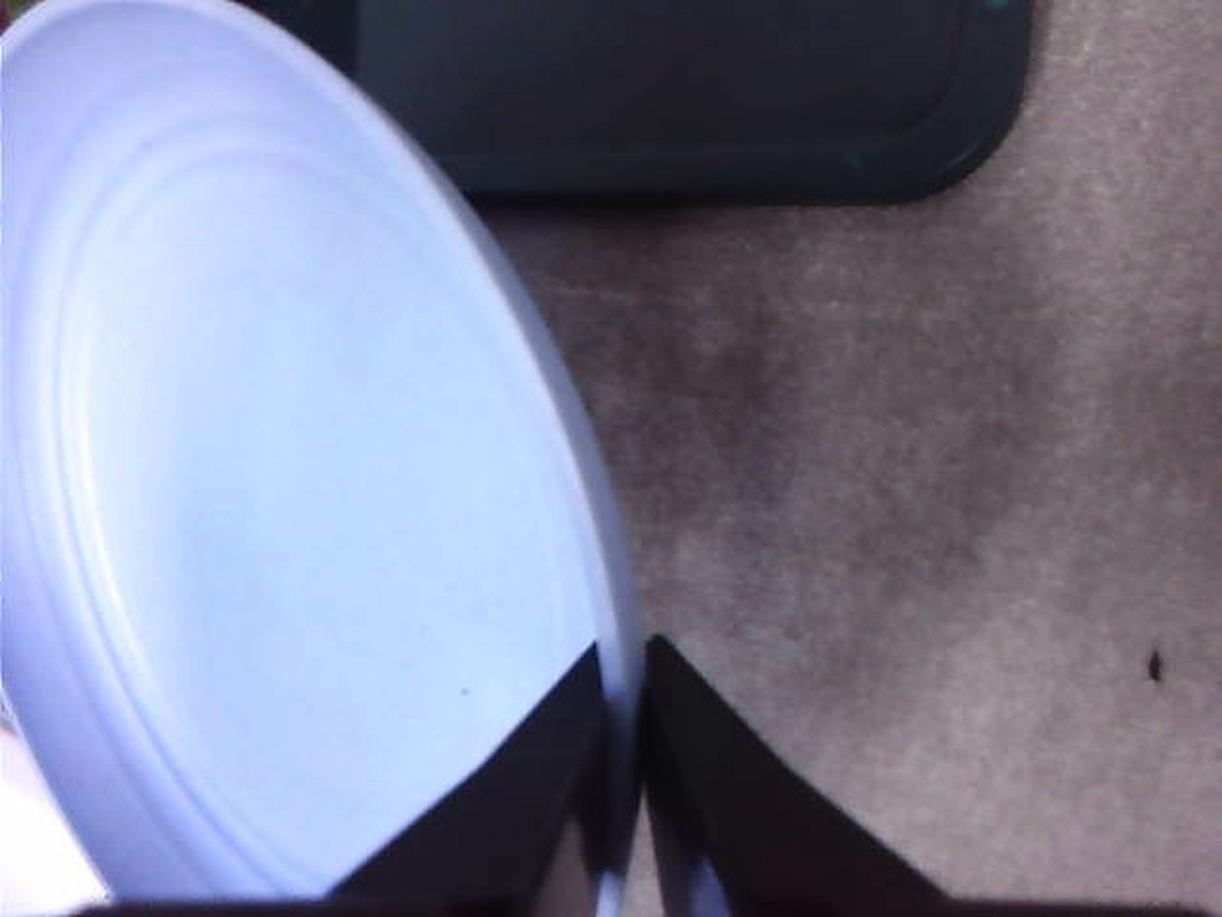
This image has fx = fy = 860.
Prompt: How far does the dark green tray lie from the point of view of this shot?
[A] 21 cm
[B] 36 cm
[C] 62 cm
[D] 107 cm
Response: [A]

